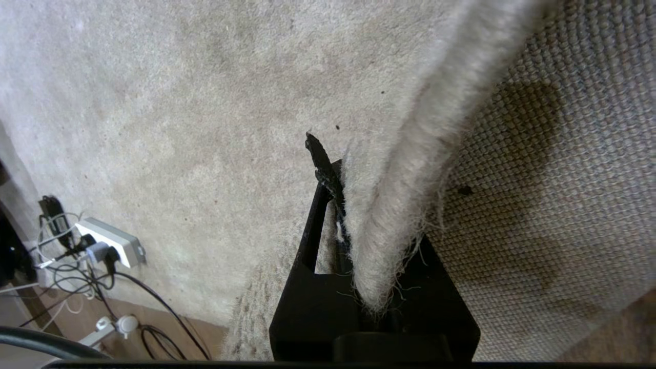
**What distance is the spot at pixel (609, 353) from the camera at?
(A) 24.6 centimetres
(B) 15.2 centimetres**
A

**which is deeper the spot at pixel (78, 181) or the spot at pixel (287, 116)
(A) the spot at pixel (287, 116)
(B) the spot at pixel (78, 181)**
B

**Relative to the camera, is the spot at pixel (624, 353) nearer than the white power strip at (110, 241)?
(A) Yes
(B) No**
A

**Give the 3D distance separating the white power strip at (110, 241) and the spot at pixel (624, 353).
(A) 76.2 centimetres
(B) 151.0 centimetres**
A

